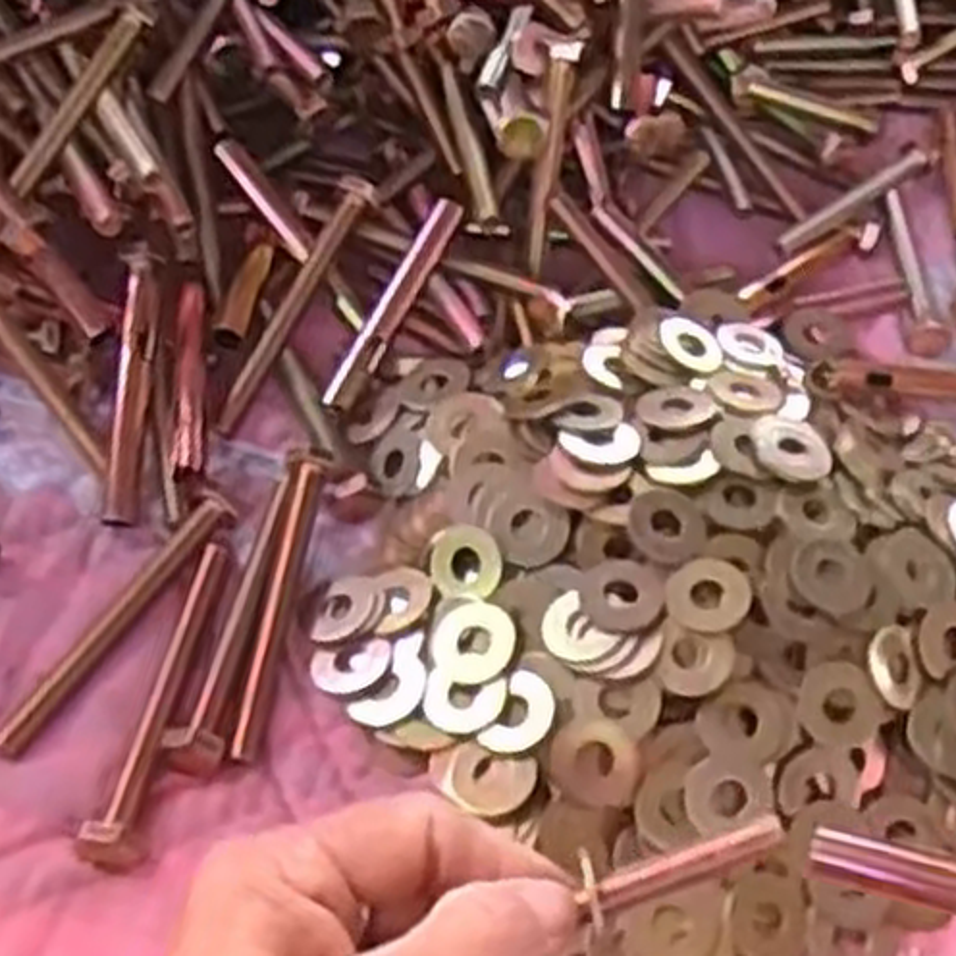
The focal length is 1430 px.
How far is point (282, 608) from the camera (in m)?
0.426
